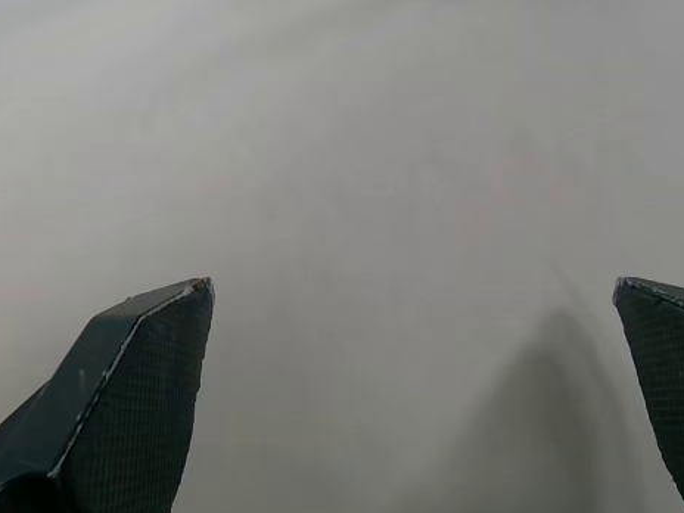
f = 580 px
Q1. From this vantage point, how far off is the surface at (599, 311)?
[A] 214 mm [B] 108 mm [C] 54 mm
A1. [B] 108 mm

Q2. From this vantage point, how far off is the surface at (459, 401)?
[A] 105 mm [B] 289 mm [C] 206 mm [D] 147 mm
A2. [A] 105 mm

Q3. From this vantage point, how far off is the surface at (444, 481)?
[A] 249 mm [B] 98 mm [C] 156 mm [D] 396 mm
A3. [B] 98 mm

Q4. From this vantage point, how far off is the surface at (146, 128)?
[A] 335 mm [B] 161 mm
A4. [B] 161 mm

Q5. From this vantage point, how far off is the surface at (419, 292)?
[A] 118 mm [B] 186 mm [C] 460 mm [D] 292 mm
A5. [A] 118 mm

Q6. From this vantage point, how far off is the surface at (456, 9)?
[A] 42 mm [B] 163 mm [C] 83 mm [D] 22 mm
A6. [B] 163 mm

